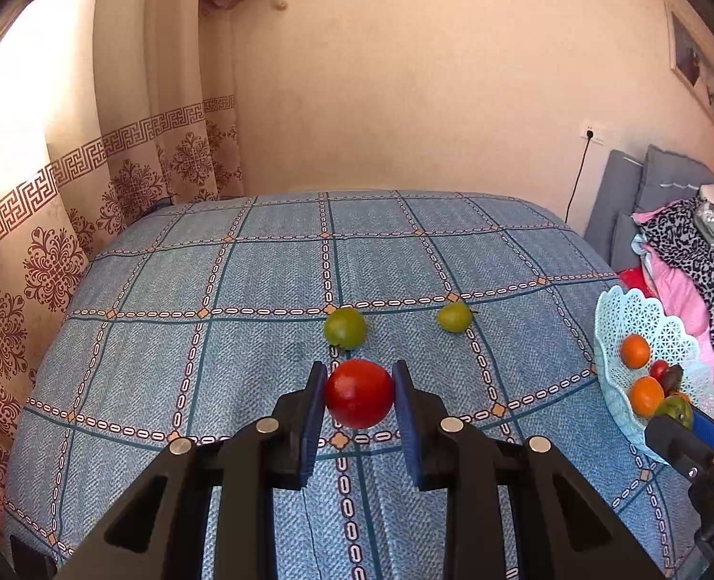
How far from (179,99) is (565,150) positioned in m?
1.484

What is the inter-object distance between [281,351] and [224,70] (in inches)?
39.56

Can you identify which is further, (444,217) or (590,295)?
(444,217)

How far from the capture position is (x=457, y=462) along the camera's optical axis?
0.209ft

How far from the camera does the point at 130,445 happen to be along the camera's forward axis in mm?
153

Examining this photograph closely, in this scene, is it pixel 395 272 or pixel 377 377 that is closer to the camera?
pixel 377 377

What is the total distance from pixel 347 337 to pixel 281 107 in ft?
3.266

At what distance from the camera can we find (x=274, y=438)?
75mm

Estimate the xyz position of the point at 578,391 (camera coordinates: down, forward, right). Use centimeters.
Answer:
(9.3, 20.3, 20.5)

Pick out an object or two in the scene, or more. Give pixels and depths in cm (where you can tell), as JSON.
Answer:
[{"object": "black cord", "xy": [577, 180]}, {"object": "patterned curtain", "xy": [53, 246]}, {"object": "red tomato", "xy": [359, 394], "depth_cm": 10.8}, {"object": "basket", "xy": [609, 324], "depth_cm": 22.4}, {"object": "blue checked bedspread", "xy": [248, 342], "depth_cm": 24.2}]

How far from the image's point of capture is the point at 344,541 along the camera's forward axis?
0.130m

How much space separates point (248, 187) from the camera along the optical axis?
1083 millimetres

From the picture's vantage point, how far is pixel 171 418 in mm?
179

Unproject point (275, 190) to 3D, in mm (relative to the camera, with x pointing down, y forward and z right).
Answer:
(-400, 1103, -329)

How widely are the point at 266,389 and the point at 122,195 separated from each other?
564 millimetres

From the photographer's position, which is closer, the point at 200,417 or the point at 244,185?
the point at 200,417

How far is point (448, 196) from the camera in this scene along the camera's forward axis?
1.657 feet

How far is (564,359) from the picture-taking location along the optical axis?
0.231m
